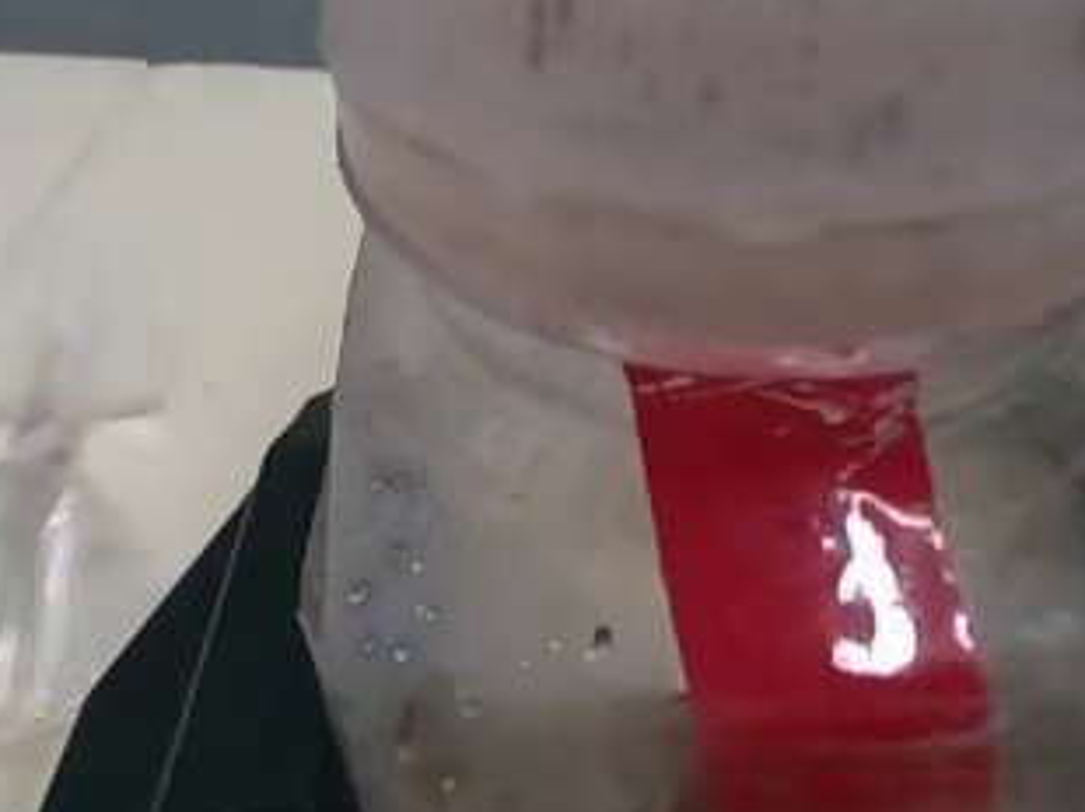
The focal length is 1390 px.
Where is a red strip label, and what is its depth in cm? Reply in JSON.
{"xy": [841, 698], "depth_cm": 5.6}
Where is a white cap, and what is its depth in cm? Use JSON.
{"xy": [831, 75], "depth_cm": 5.5}
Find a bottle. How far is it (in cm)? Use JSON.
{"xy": [785, 610], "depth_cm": 5.8}
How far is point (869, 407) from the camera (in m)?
0.061
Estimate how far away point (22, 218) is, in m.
0.447
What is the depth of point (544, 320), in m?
0.060
